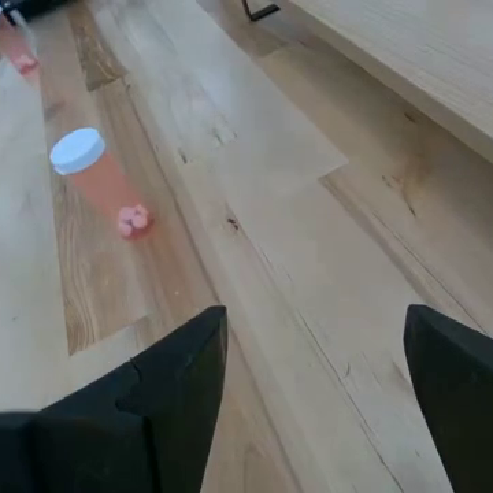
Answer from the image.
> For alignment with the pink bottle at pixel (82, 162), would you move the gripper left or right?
left
